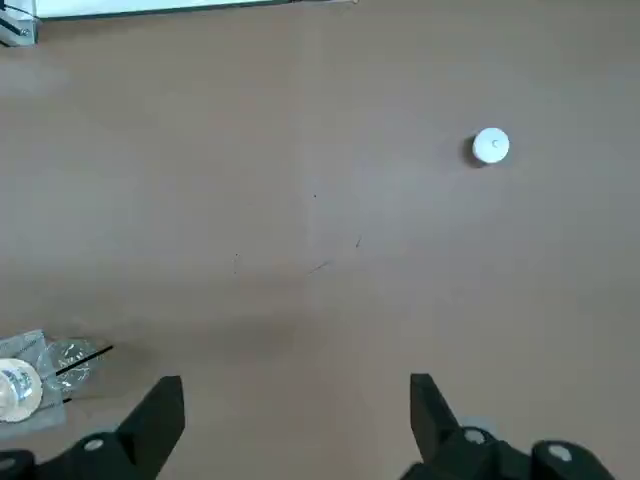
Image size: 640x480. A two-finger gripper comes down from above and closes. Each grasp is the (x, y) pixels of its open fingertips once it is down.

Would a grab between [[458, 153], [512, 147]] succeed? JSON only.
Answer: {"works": true}

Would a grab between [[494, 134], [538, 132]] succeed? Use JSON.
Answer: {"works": false, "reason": "finger_hits_object"}

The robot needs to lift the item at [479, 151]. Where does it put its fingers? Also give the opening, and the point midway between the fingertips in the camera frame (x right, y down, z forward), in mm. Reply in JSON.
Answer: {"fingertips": [[475, 127], [495, 169]], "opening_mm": 71, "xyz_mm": [254, -144, 596]}

